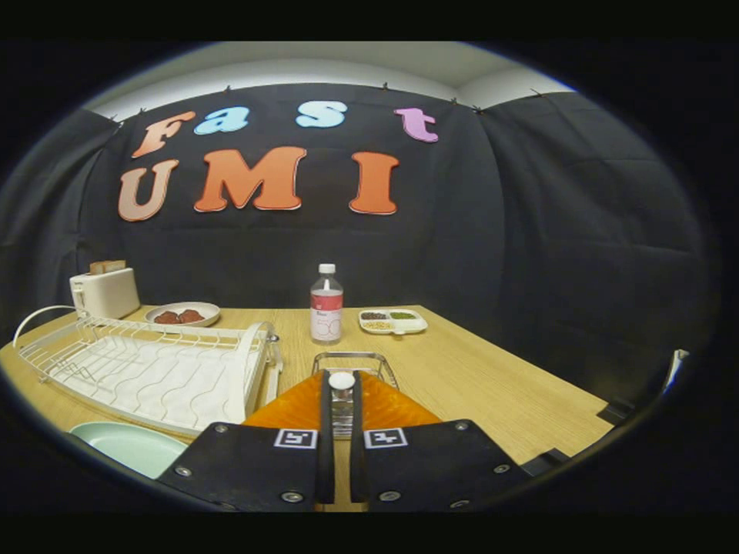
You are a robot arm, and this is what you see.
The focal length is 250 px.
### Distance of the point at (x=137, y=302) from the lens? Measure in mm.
506mm

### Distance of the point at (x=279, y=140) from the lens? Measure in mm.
675mm

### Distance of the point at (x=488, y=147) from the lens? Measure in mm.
817mm

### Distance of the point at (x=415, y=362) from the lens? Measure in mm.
405mm

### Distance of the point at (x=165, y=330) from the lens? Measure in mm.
311mm

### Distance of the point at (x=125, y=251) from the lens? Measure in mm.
576mm

